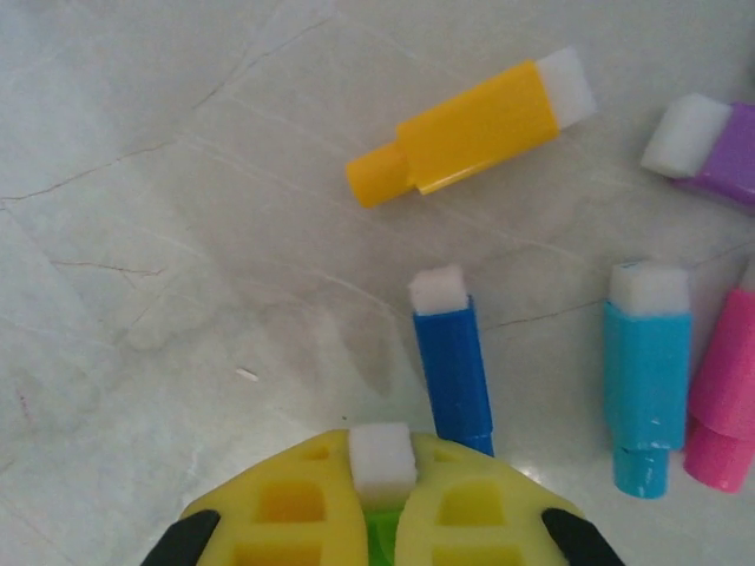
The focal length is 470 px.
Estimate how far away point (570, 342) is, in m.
0.090
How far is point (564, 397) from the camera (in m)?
0.092
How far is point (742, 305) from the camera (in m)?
0.078
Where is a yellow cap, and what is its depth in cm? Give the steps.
Position in the image: (379, 173)
Endpoints: (351, 188), (407, 163)
Size in the image = sqrt((407 - 351)**2 + (188 - 163)**2) = 61 px
Real size ~ 1.1 cm
Depth = focal length * real size / size in the image = 470 * 1.1 / 61 = 8.5 cm
